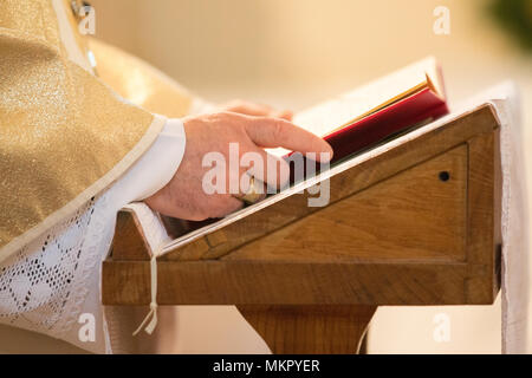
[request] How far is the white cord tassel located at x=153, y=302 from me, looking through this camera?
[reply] Looks like 109.1 cm.
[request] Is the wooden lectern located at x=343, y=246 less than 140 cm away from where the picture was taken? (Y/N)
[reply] Y
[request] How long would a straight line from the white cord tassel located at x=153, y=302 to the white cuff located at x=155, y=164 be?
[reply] They're about 16.3 cm apart.
